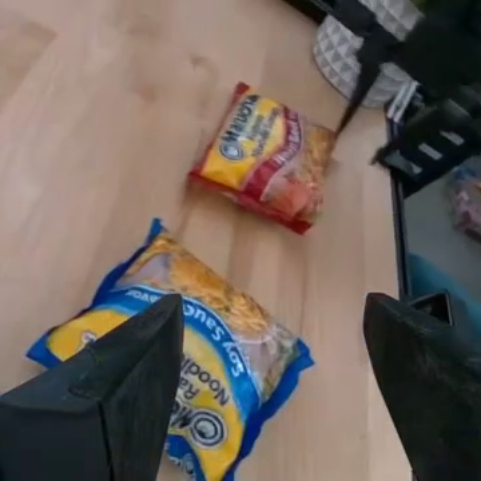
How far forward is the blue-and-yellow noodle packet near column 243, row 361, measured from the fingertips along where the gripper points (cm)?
11.4 centimeters.
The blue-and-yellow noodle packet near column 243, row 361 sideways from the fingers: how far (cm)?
Left: 0.7 centimeters.
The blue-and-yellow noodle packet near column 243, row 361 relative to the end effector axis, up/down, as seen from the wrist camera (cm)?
Down: 9.2 centimeters.
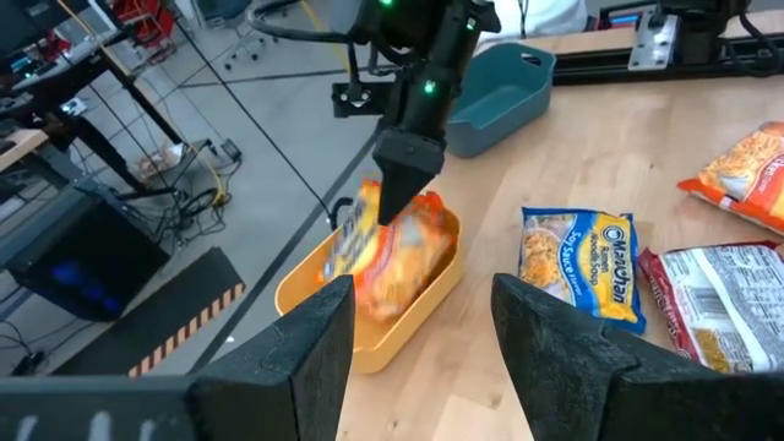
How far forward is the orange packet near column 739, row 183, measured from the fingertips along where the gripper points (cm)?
28.7 centimeters.
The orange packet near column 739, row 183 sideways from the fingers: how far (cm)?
Right: 33.2 centimeters.
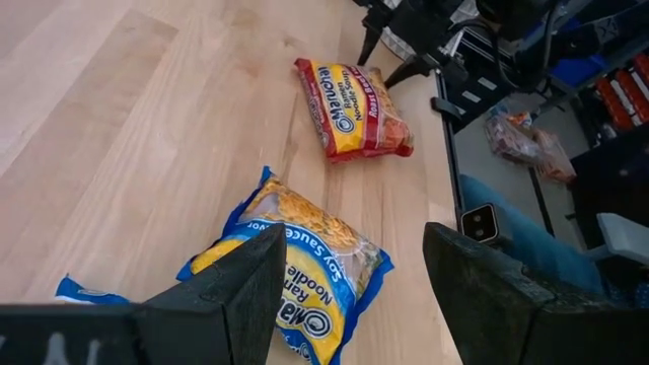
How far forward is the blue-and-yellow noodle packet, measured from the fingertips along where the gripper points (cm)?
11.5 centimeters.
